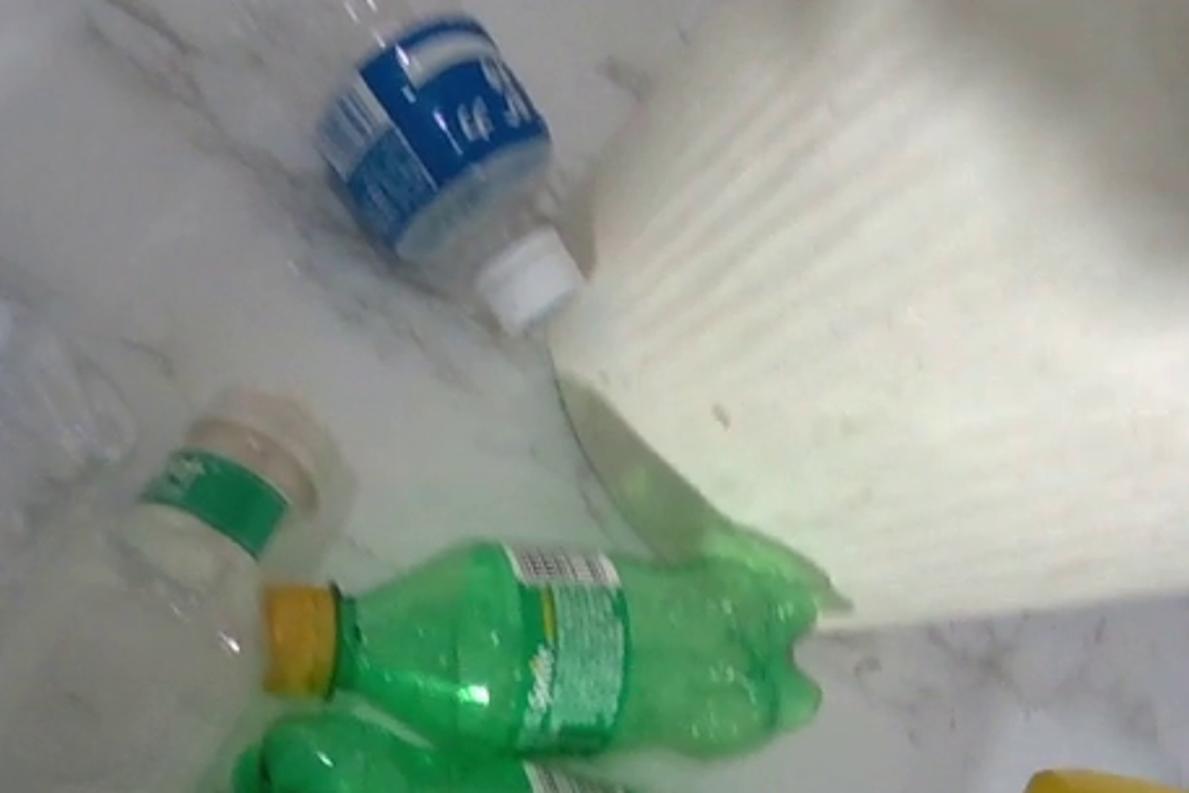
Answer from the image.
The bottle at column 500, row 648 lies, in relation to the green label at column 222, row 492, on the right side of it in the image.
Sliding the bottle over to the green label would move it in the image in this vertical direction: up.
